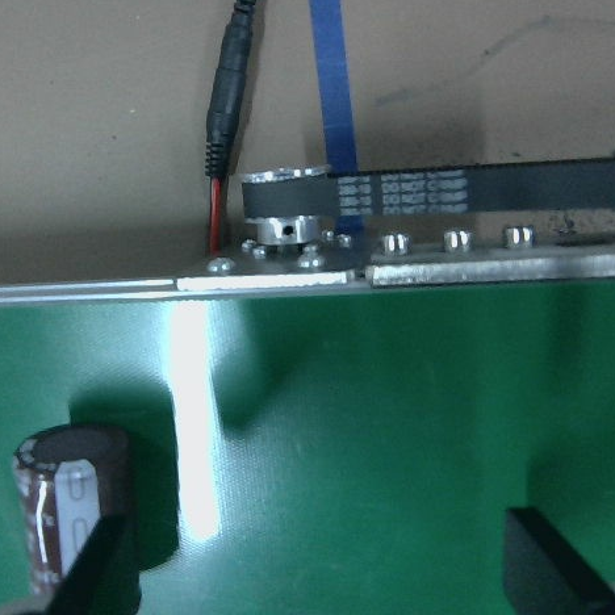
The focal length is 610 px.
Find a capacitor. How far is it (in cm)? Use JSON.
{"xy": [71, 467], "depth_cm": 15.7}
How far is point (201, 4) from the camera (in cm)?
20.8
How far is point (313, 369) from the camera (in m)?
0.155
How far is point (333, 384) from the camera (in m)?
0.155
